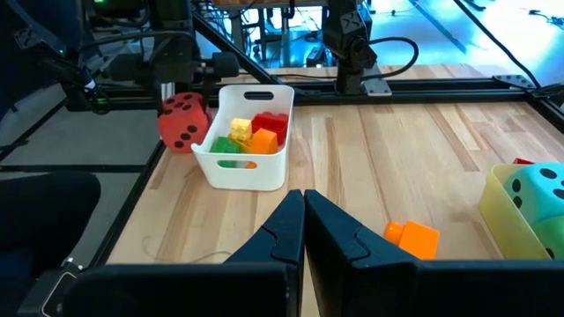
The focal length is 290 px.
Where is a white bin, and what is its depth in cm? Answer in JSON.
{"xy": [265, 177], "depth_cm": 41.8}
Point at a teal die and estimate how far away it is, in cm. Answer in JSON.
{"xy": [533, 186], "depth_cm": 32.6}
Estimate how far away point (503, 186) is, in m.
0.366
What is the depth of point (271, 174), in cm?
41.3
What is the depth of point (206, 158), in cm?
40.3
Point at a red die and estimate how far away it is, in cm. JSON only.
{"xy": [182, 119], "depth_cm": 46.6}
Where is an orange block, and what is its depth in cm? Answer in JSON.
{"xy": [414, 237], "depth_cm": 33.6}
